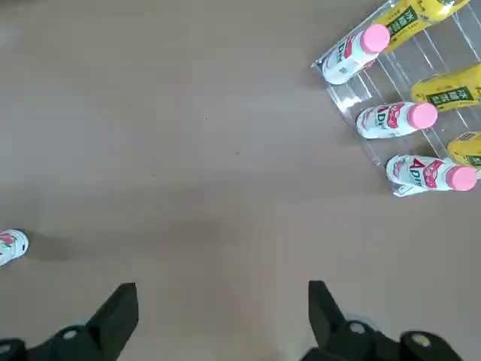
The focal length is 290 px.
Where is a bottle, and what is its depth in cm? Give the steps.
Location: (8, 247)
Opposite edges: (14, 229), (14, 259)
Size in the image = 259 - 229 = 30 px
Actual size: about 6.7 cm
Depth = focal length * actual size / size in the image = 290 * 6.7 / 30 = 64.8 cm
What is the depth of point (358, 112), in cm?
63.1
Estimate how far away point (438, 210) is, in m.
0.662
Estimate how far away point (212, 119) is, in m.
0.636
